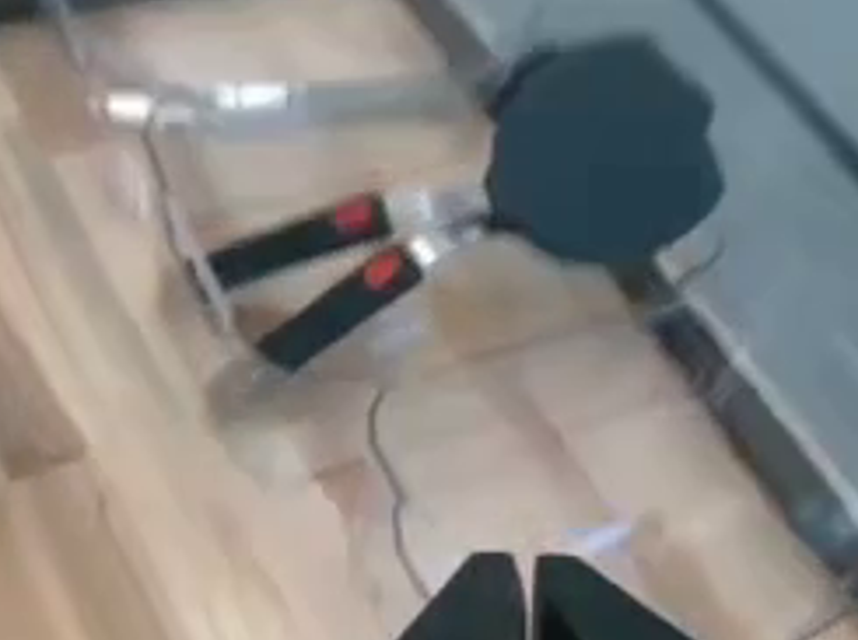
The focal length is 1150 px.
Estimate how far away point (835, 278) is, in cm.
204.1
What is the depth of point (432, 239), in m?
0.58
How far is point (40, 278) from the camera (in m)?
0.58
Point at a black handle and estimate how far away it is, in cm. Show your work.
Pixel: (344, 225)
Edges: (214, 268), (387, 212)
Apparent size = sqrt((387 - 214)^2 + (268 - 212)^2) = 182 px
True size ≈ 9.1 cm
Distance from the camera = focal length * true size / apparent size = 1150 * 9.1 / 182 = 57.5 cm
